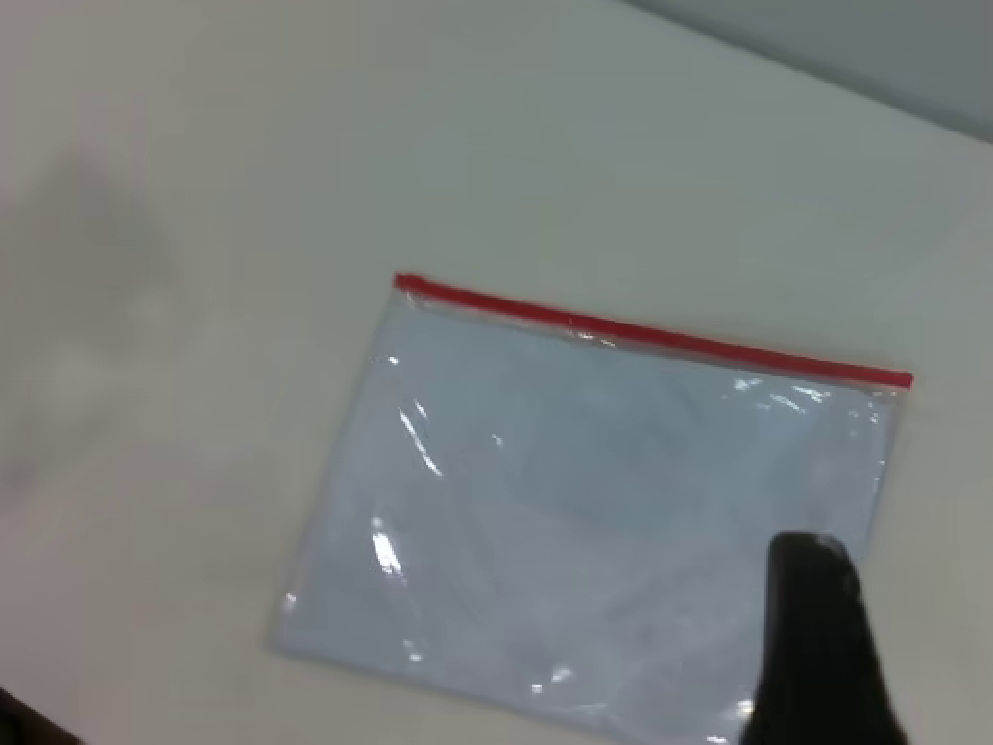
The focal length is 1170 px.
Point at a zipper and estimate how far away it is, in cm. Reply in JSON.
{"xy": [653, 335], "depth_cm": 71.4}
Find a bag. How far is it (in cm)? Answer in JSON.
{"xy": [598, 496], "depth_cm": 67.6}
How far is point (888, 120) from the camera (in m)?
0.764
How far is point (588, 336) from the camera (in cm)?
71.9
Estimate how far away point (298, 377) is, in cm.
72.9
